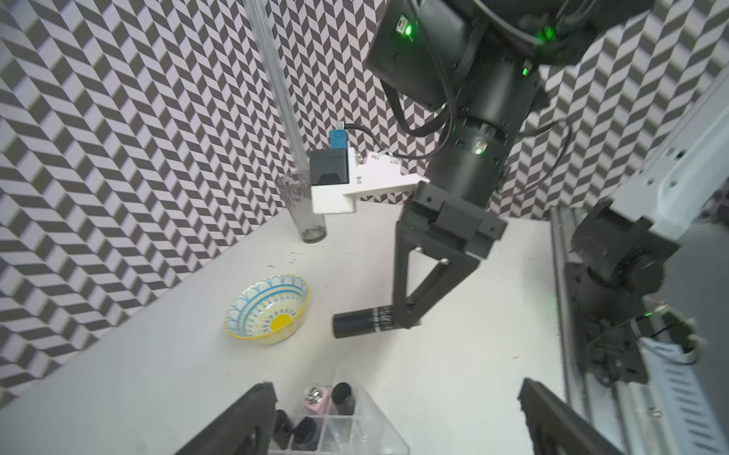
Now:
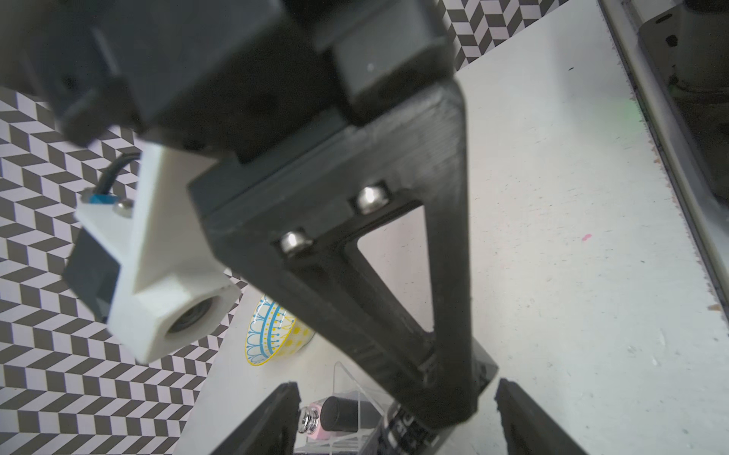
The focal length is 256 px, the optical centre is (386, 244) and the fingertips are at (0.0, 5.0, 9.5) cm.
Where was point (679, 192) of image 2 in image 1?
[563, 355]
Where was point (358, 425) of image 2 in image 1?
[353, 412]
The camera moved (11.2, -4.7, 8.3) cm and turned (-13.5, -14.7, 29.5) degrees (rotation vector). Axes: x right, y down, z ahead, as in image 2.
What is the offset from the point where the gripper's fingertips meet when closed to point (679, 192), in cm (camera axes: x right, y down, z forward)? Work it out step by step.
Match in image 1: (563, 355)
Lens distortion: small, but non-square pixels can throw off triangulation
Depth ≈ 17.4 cm
Right of the camera = (x - centre x) × depth / focal length = (679 - 386) × 17.4 / 256 = 19.9 cm
Down from the camera = (y - centre y) × depth / focal length = (192 - 244) × 17.4 / 256 = -3.5 cm
From the fingertips = (right, down, depth) - fingertips = (19.9, -3.5, 17.4) - (0.0, 5.0, 9.5) = (19.9, -8.5, 7.9) cm
Would closing now pinch that exact spot? no
